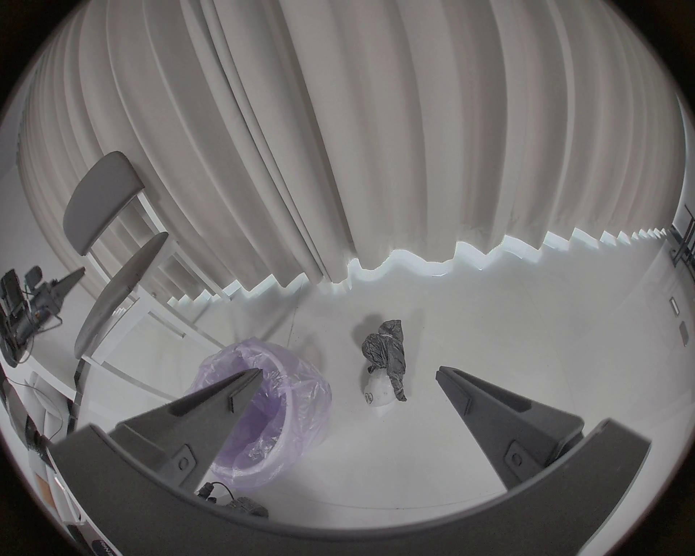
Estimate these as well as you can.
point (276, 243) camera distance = 63.2 centimeters.
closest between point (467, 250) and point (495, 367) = Point (495, 367).
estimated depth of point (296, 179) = 41.5 centimeters.
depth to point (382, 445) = 32.8 centimeters.
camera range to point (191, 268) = 63.3 centimeters.
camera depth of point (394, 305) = 57.6 centimeters.
